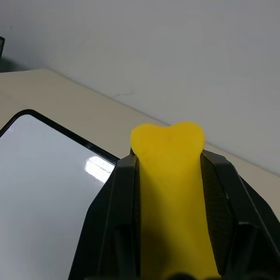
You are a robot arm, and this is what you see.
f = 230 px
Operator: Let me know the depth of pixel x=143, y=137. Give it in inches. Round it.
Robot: The depth of pixel x=143, y=137 is 4 inches.
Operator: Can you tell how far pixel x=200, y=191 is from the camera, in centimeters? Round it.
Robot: The z-distance from the camera to pixel x=200, y=191 is 9 centimeters.
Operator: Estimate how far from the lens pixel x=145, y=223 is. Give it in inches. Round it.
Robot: The estimated depth of pixel x=145, y=223 from the camera is 3 inches.
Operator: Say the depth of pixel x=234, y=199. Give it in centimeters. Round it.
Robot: From the lens, pixel x=234, y=199 is about 7 centimeters away.
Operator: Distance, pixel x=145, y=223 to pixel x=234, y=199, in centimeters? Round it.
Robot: The estimated distance from pixel x=234, y=199 to pixel x=145, y=223 is 4 centimeters.
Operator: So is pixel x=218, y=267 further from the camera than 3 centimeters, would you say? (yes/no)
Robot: yes
